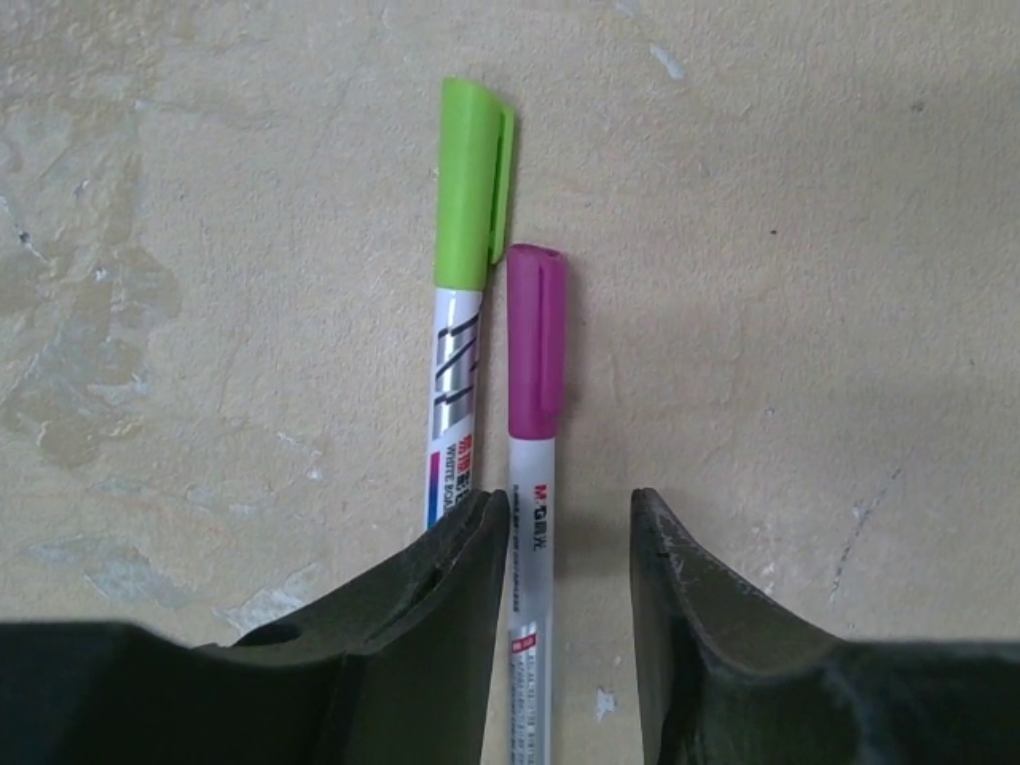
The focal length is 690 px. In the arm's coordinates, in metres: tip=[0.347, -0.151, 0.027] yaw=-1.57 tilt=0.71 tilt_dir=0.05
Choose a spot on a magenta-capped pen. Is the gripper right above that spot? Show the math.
Magenta-capped pen: at (536, 343)
Going straight down, the gripper lands at: (573, 484)
Error right in the image ~ -0.006 m
Error up in the image ~ 0.034 m
Image right, in the arm's axes = (cos(yaw), sin(yaw)) = (cos(-1.57), sin(-1.57)) = (0.001, -1.000)
Image up, in the arm's axes = (-sin(yaw), cos(yaw)) = (1.000, 0.001)
Move = error right * image right + error up * image up = -0.006 * (0.001, -1.000) + 0.034 * (1.000, 0.001) = (0.034, 0.006) m
Goal = tip + move = (0.347, -0.151) + (0.034, 0.006) = (0.381, -0.145) m
Distance to move = sqrt(0.034**2 + 0.006**2) = 0.035 m
Lined up (within 0.02 m)? 0.035 >= 0.02, so no
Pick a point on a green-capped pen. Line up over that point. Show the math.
Green-capped pen: at (470, 192)
Going straight down, the gripper lands at: (573, 484)
Error right in the image ~ -0.020 m
Error up in the image ~ 0.065 m
Image right, in the arm's axes = (cos(yaw), sin(yaw)) = (cos(-1.57), sin(-1.57)) = (0.001, -1.000)
Image up, in the arm's axes = (-sin(yaw), cos(yaw)) = (1.000, 0.001)
Move = error right * image right + error up * image up = -0.020 * (0.001, -1.000) + 0.065 * (1.000, 0.001) = (0.065, 0.020) m
Goal = tip + move = (0.347, -0.151) + (0.065, 0.020) = (0.412, -0.131) m
Distance to move = sqrt(0.065**2 + 0.020**2) = 0.068 m
Already lined up (within 0.02 m)? 0.068 >= 0.02, so no
